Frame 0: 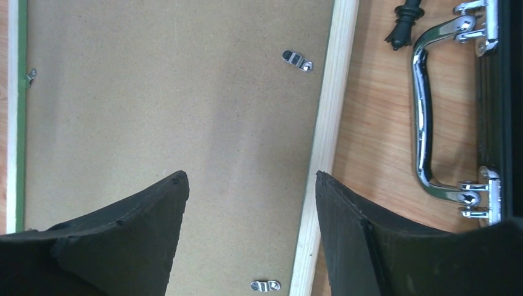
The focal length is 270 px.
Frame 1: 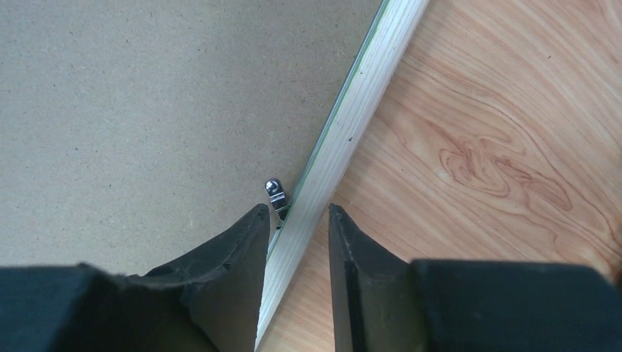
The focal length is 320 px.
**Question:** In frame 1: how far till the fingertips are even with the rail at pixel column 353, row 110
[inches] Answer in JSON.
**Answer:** {"value_in": 1.0}

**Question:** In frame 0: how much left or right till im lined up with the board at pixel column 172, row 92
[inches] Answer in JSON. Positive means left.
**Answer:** {"left_in": 2.7}

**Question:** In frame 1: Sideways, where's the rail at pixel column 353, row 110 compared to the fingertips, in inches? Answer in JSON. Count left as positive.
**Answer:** {"left_in": -1.0}

